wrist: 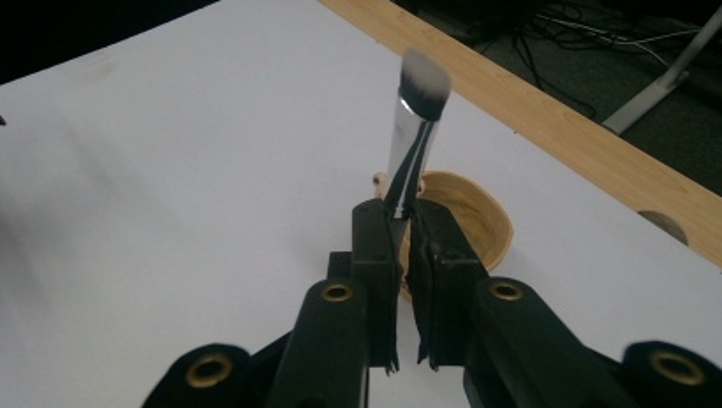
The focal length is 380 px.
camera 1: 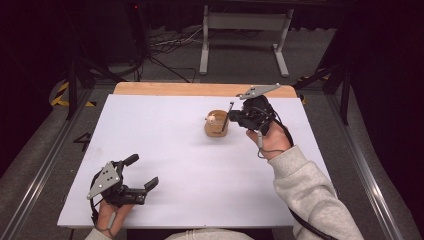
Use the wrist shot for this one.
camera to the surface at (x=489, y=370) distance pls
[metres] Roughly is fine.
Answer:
I'd estimate 0.07m.
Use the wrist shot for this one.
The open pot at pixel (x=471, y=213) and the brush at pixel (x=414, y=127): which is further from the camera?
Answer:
Farther: the open pot
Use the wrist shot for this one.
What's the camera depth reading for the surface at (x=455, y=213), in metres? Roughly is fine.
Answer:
It's about 0.28m away.
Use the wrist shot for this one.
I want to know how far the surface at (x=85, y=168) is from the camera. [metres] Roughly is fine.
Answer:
Its depth is about 0.35m.
